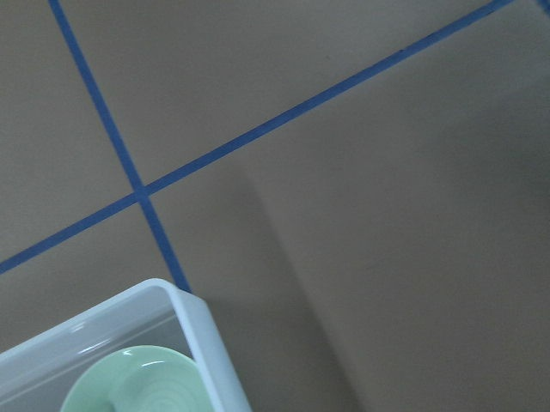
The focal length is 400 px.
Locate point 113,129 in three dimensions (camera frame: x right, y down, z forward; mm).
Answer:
(-147, -72, 363)

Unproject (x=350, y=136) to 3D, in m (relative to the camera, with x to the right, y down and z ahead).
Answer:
(0.064, -0.061, 0.340)

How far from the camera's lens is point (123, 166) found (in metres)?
0.354

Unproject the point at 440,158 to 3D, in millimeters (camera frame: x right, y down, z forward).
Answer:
(136, -41, 329)

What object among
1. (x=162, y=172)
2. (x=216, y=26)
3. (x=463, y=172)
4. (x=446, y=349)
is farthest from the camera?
(x=216, y=26)

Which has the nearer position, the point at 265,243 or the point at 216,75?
the point at 265,243

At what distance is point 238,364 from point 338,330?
0.081m

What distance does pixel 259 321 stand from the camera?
0.314 m

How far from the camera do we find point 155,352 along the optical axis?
1.006 feet

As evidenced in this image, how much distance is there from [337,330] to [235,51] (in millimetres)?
260

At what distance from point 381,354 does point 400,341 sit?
0.018 meters

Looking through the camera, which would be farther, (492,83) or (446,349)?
(492,83)

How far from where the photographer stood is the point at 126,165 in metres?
0.354

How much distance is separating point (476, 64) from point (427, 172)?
0.353ft

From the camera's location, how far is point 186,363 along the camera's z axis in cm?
30.4

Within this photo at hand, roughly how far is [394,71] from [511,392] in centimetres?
26.8

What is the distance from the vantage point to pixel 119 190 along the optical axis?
0.349 meters

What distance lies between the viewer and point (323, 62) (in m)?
0.358

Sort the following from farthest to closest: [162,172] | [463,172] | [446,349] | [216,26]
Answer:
[216,26], [162,172], [463,172], [446,349]

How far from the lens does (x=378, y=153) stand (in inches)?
13.18

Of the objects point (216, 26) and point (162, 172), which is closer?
point (162, 172)

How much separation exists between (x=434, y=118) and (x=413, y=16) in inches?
3.94

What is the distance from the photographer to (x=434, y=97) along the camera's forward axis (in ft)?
1.117
